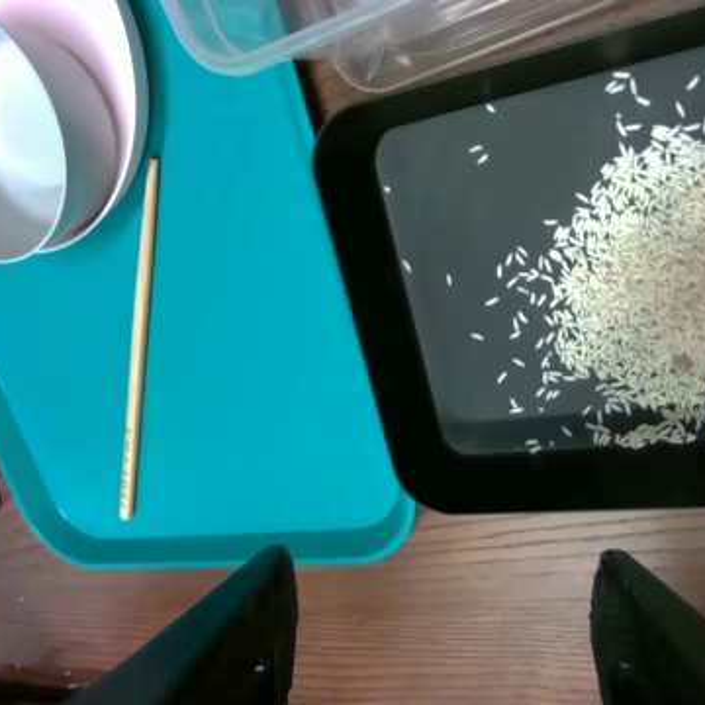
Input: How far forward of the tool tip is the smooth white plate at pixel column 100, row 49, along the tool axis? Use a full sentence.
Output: Looking down the gripper's axis, the fingertips are behind the smooth white plate at pixel column 100, row 49 by 26.7 cm.
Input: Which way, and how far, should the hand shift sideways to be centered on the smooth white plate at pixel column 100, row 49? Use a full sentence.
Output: For the fingers to line up with the smooth white plate at pixel column 100, row 49, the hand should shift 16.8 cm left.
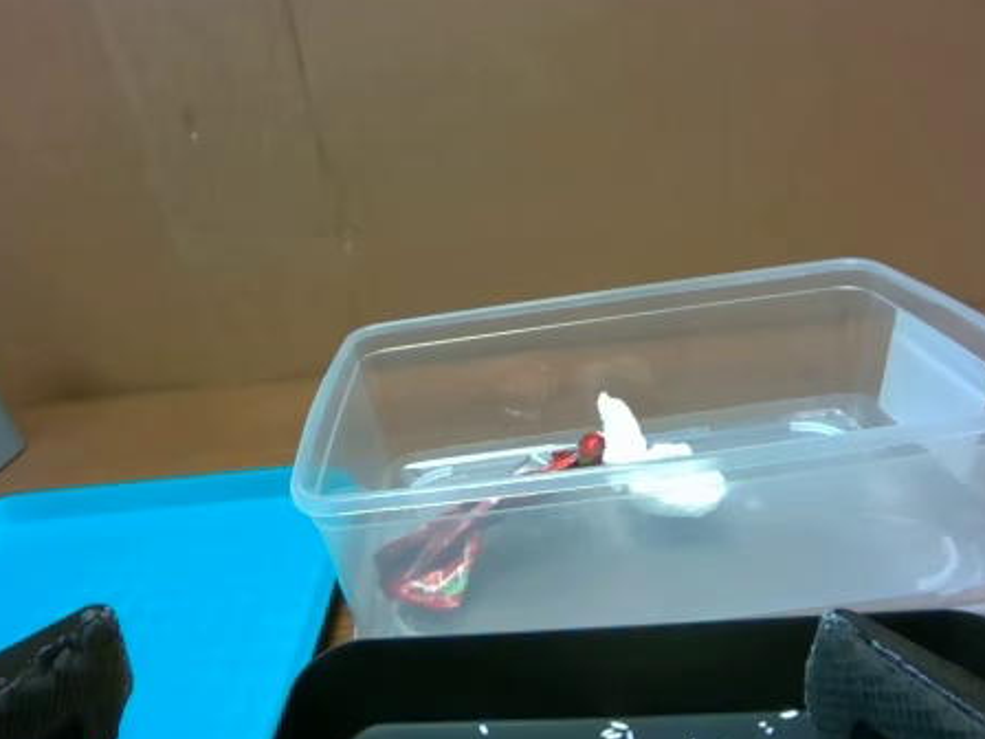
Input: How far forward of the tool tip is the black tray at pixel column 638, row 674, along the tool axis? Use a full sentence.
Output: Looking down the gripper's axis, the fingertips are behind the black tray at pixel column 638, row 674 by 13.4 cm.
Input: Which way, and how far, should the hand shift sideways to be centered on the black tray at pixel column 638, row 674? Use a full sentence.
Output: For the fingers to line up with the black tray at pixel column 638, row 674, the hand should shift 6.7 cm right.
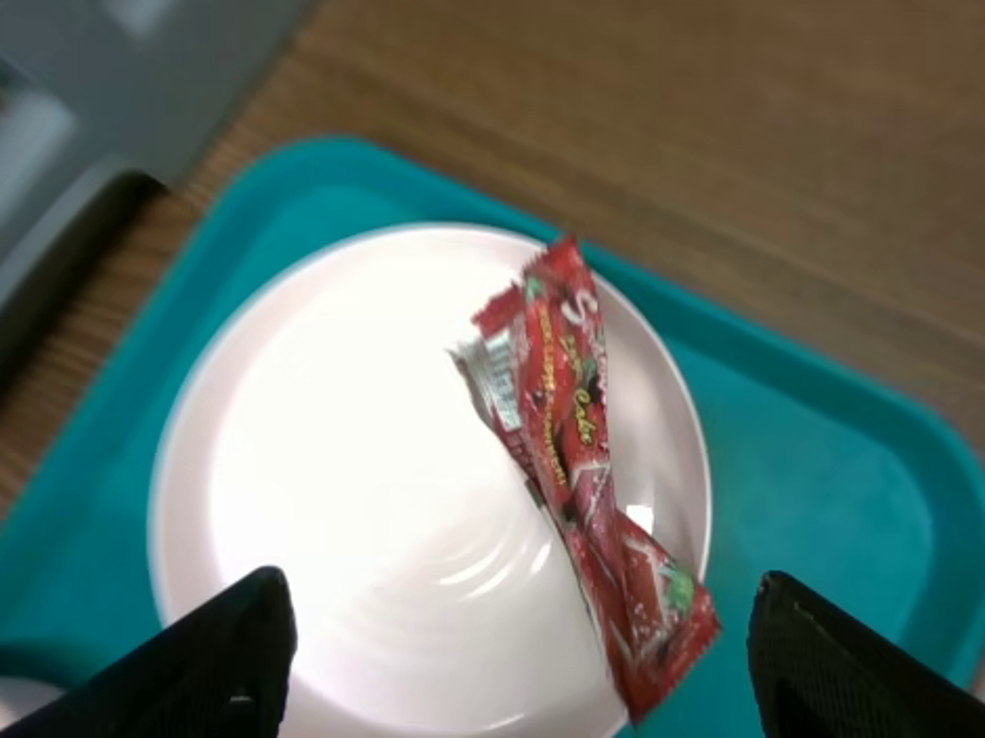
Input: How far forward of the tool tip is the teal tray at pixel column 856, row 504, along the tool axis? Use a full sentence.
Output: Looking down the gripper's axis, the fingertips are behind the teal tray at pixel column 856, row 504 by 11.2 cm.
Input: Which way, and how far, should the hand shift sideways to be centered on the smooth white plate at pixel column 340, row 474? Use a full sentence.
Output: For the fingers to line up with the smooth white plate at pixel column 340, row 474, the hand should shift 6.4 cm left.
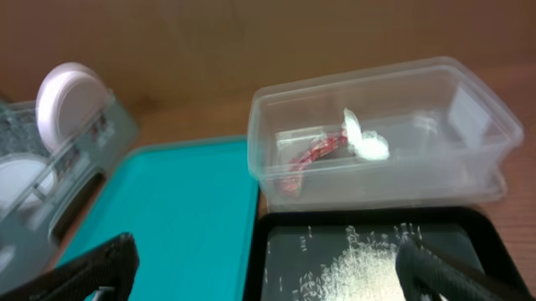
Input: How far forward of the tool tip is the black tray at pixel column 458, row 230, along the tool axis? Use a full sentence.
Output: Looking down the gripper's axis, the fingertips are behind the black tray at pixel column 458, row 230 by 18.4 cm.
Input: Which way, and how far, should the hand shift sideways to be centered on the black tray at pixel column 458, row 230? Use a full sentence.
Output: For the fingers to line up with the black tray at pixel column 458, row 230, the hand should shift 23.1 cm right.
